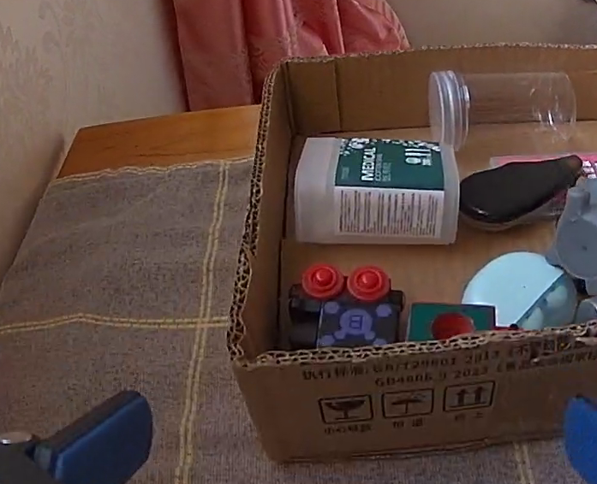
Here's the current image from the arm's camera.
> Which one is more in the foreground, the spot at pixel (320,118) or the spot at pixel (196,44)?
The closer one is the spot at pixel (320,118).
> The spot at pixel (243,344) is how far from the camera?
Somewhere near 23.5cm.
> Which one is more distant from the lens: the spot at pixel (427,113) or the spot at pixel (223,450)?
The spot at pixel (427,113) lies farther out.
> How much farther into the scene does the spot at pixel (211,309) lie than the spot at pixel (586,431)?
About 23.5cm.
> If you stretched a string from the spot at pixel (243,344) straight to the spot at pixel (586,431), how long would it be?
The distance is about 14.3cm.
